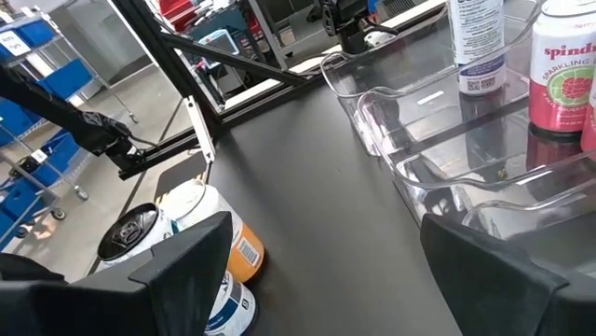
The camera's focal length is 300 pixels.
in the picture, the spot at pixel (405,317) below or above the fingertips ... Below.
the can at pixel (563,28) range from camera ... 25.1 centimeters.
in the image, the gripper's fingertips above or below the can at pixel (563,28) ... Below.
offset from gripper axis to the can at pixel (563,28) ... 21.1 centimeters right; 7.8 centimeters up.
